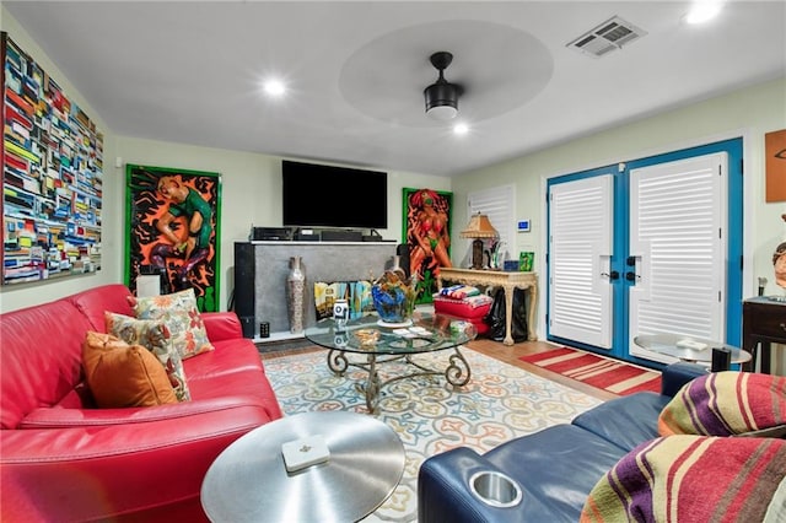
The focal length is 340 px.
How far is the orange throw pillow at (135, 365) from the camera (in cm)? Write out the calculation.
Edges: (83, 371), (166, 371)
Physical size ~ 29.5 cm
Apparent size = 166 - 83 = 83 px
Depth = focal length * physical size / apparent size = 340 * 29.5 / 83 = 120.8 cm
